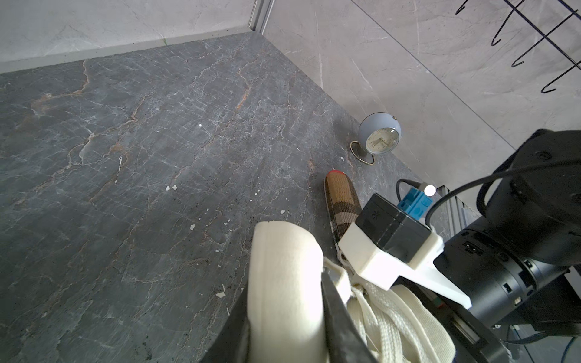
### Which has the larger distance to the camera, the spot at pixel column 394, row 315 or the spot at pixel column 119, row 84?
the spot at pixel column 119, row 84

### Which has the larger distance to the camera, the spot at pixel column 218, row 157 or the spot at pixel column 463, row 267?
the spot at pixel column 218, row 157

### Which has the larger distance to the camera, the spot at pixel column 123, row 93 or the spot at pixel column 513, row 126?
the spot at pixel column 513, row 126

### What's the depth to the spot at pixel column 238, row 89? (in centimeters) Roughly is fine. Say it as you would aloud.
forty centimetres

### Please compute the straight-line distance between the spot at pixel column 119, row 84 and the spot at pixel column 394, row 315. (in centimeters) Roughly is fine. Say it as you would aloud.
thirty-nine centimetres

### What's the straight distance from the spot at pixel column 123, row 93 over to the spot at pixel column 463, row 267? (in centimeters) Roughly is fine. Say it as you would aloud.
forty-two centimetres

